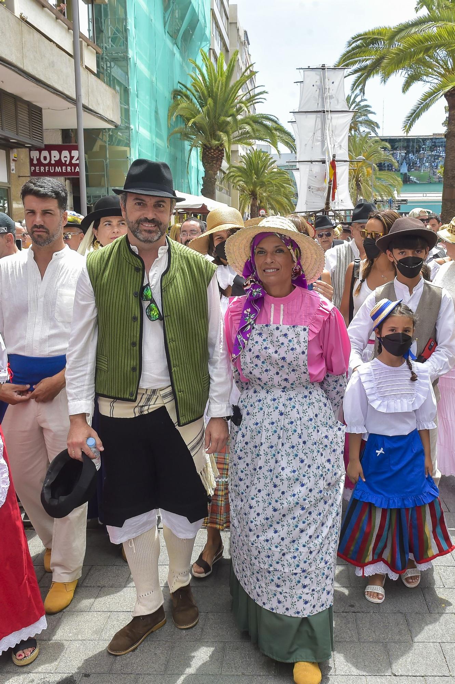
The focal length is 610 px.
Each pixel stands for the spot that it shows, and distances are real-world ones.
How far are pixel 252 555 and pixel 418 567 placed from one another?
119cm

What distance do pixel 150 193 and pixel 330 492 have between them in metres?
1.65

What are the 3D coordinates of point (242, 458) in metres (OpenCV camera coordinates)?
(0.07, 0.57, 3.00)

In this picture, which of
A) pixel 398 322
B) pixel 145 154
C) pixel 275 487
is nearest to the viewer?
pixel 275 487

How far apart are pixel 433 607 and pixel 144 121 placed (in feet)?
72.0

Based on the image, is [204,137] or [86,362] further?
[204,137]

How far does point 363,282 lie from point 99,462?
2874 mm

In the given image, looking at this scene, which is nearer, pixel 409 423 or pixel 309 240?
pixel 309 240

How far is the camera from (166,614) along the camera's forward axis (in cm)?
335

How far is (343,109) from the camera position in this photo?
42562 mm

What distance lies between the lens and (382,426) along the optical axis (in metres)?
3.46

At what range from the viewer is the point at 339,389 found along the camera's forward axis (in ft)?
10.1

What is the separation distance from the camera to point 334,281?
6.01m

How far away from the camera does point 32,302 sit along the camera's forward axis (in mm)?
3506

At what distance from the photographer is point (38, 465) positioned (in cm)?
371

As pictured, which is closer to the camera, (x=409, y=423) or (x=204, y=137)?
(x=409, y=423)

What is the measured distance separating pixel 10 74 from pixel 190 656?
1116 centimetres

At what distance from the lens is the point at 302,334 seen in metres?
2.87

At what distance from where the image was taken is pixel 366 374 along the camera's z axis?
3.50m

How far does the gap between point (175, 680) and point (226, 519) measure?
111cm

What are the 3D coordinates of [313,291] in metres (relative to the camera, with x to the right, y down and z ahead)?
(0.43, -0.25, 3.03)

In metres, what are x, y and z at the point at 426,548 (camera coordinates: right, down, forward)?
(1.13, 1.16, 3.46)

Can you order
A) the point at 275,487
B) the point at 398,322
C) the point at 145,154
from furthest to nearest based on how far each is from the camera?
the point at 145,154
the point at 398,322
the point at 275,487
